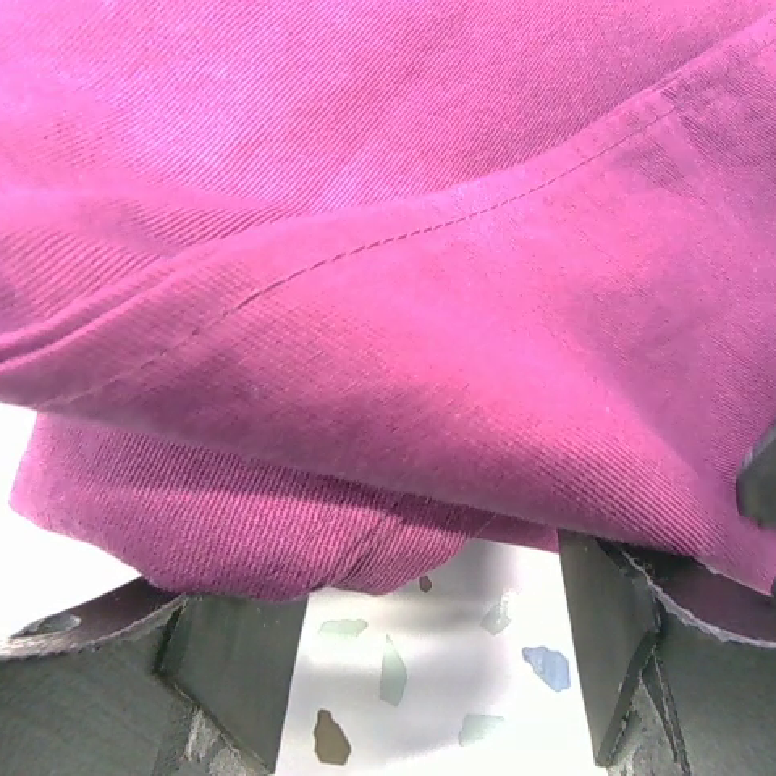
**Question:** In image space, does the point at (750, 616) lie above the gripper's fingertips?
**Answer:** Nope

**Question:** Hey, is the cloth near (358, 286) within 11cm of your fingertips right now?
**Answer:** Yep

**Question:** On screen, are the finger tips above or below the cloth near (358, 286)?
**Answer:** Below

